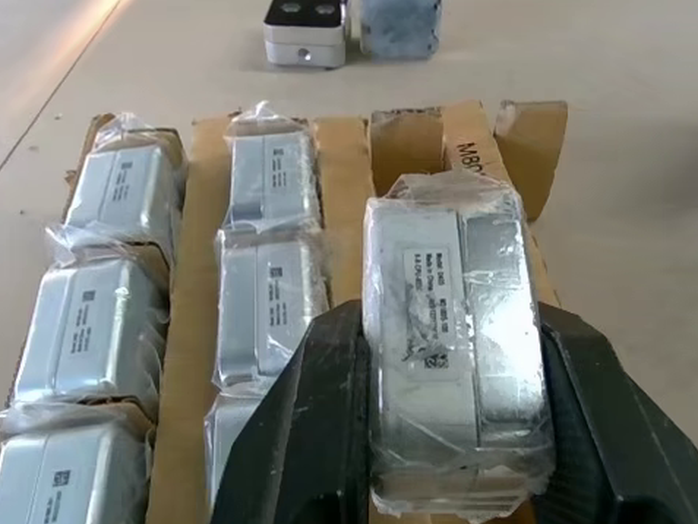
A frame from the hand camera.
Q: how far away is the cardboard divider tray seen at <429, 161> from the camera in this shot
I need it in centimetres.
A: 19.9
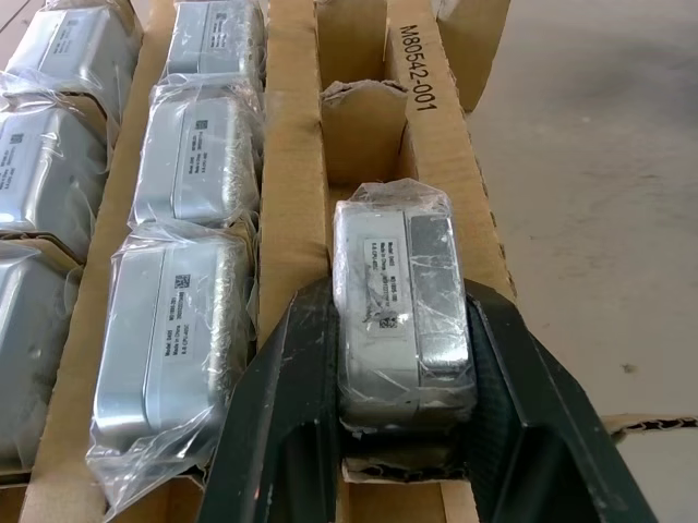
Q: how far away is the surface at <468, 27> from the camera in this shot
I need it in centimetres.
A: 15.2
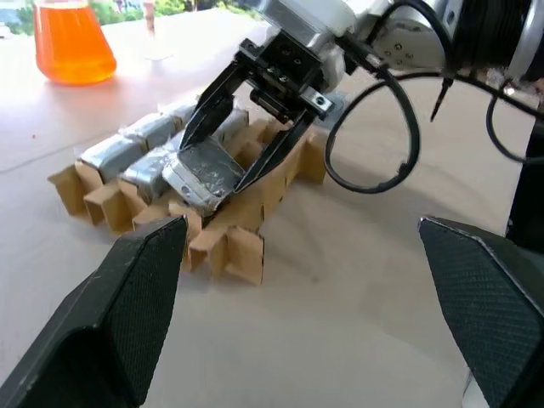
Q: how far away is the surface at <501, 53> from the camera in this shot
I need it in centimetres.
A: 22.1
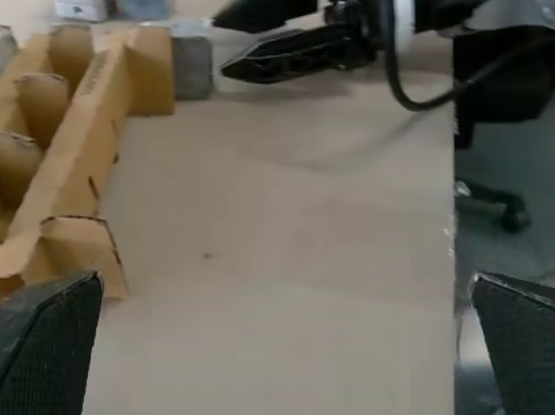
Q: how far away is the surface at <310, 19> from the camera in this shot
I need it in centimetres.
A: 37.5
